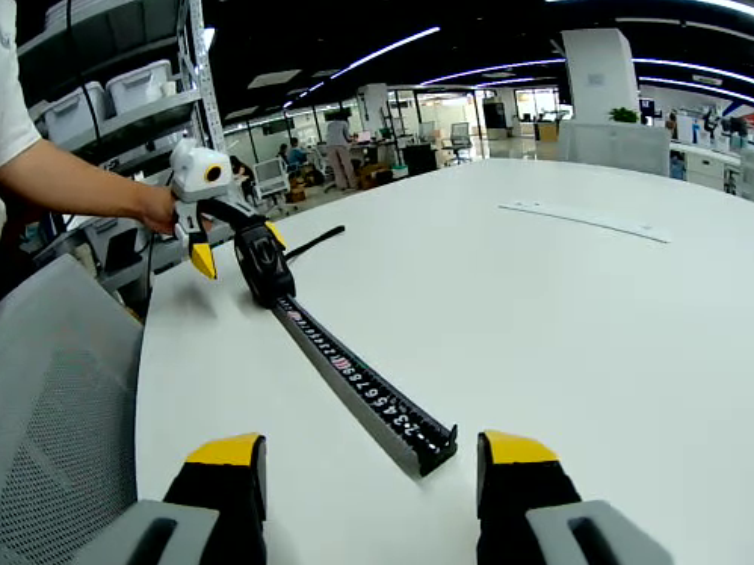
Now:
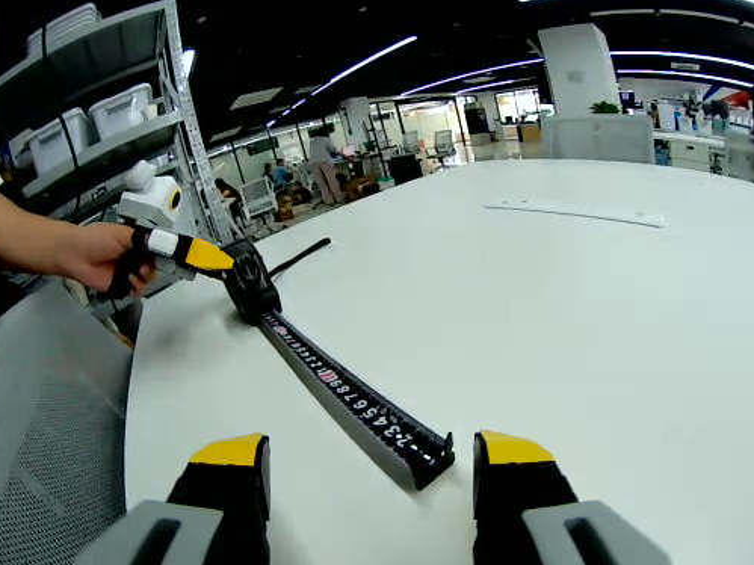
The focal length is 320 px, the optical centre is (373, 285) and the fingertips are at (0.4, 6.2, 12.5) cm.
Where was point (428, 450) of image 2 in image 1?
[433, 440]
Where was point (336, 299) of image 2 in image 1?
[349, 288]
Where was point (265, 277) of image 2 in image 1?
[281, 262]
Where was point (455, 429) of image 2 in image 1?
[459, 422]
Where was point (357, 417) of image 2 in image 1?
[368, 405]
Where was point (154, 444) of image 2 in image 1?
[165, 427]
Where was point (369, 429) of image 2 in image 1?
[379, 417]
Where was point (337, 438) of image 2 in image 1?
[348, 425]
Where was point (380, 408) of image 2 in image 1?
[390, 398]
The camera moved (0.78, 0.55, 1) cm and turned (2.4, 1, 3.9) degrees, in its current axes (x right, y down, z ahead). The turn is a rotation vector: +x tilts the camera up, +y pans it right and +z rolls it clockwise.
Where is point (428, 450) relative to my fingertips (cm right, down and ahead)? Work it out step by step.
Match in image 1: (433, 440)
Lens distortion: too large to triangulate
Estimated depth ≈ 13.0 cm
Right of the camera ≈ 2.5 cm
Down from the camera ≈ 7.5 cm
Offset = (right, down, depth) − fingertips = (2.5, 7.5, 13.0) − (0.4, 6.2, 12.5) = (2.1, 1.3, 0.5) cm
Between the fingers? maybe
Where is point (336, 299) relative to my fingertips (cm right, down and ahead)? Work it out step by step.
Match in image 1: (349, 288)
Lens distortion: small
Without the rotation = (349, 288) rotated by (-2.4, -1, -3.9) degrees = (344, 303)
Parallax in x = 344 − 336 = 8 px, too small to triangulate
Estimated depth ≈ 33.1 cm
Right of the camera = (x − centre x) × depth ÷ focal length = (336 − 373) × 33.1 ÷ 320 = -3.8 cm
Down from the camera = (y − centre y) × depth ÷ focal length = (299 − 285) × 33.1 ÷ 320 = 1.4 cm
Offset = (right, down, depth) − fingertips = (-3.8, 1.4, 33.1) − (0.4, 6.2, 12.5) = (-4.2, -4.8, 20.6) cm
Between the fingers? no
